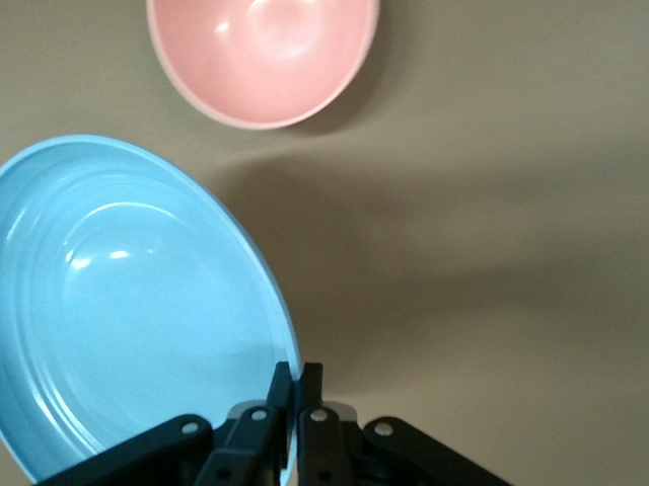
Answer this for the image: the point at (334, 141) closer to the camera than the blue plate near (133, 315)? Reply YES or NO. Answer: NO
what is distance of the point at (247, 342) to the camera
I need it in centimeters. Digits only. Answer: 17.1
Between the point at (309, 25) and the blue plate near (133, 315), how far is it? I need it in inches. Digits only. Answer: 8.3
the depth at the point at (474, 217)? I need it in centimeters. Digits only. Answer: 28.3
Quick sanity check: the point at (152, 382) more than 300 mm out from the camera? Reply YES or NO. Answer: NO
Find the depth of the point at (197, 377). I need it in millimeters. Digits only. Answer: 184
